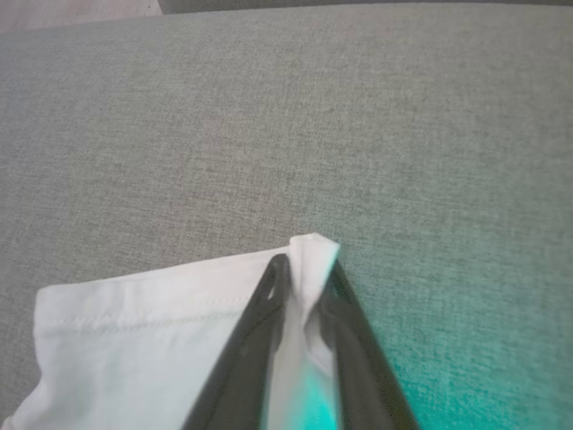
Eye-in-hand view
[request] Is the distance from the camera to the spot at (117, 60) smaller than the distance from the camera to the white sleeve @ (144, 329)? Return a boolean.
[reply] False
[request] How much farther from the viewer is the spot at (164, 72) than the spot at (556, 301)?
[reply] Around 0.074m.
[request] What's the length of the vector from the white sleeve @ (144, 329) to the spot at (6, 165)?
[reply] Around 0.129m.
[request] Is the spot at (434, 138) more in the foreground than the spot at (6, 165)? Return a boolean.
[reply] True
